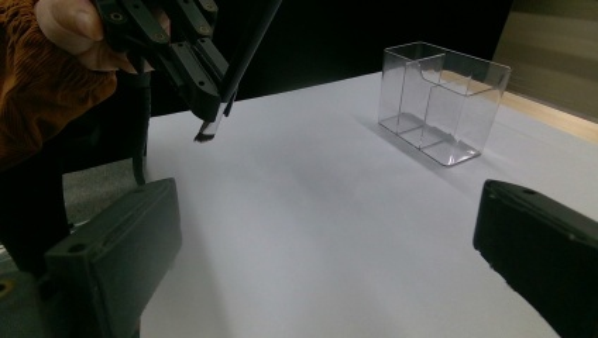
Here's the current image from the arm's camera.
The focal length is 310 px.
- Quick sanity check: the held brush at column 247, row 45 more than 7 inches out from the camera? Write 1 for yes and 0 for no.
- 0
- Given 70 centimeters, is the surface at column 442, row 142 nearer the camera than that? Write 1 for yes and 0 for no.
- 1
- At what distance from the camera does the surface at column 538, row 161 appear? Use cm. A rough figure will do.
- Approx. 33 centimeters
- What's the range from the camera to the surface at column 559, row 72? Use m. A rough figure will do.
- Approx. 1.27 meters
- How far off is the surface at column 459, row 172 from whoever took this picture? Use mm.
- Approx. 329 millimeters
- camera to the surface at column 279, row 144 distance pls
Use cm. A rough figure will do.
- Approx. 40 centimeters
